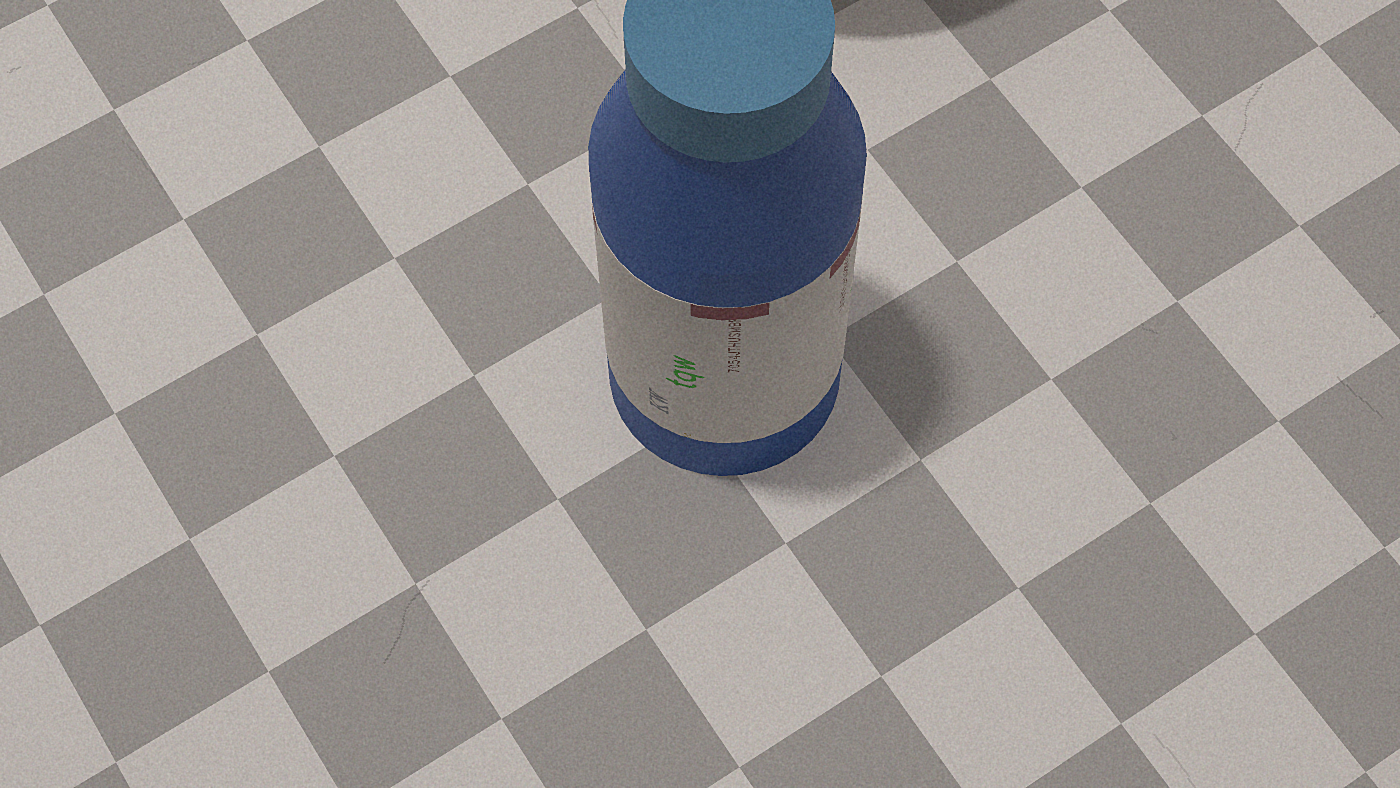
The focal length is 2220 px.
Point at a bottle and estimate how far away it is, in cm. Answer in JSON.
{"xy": [726, 228], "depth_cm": 32.8}
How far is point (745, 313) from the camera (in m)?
0.346
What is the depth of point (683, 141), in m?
0.316
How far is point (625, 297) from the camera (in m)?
0.357
